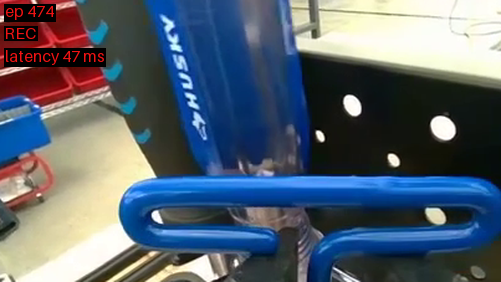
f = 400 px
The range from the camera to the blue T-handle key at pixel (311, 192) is 8 cm.
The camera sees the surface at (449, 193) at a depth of 7 cm.
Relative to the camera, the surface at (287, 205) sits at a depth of 8 cm.
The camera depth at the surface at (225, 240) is 8 cm.
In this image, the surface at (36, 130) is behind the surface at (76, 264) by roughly 180 cm.
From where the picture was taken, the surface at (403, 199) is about 8 cm away.
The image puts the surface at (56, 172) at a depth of 239 cm.
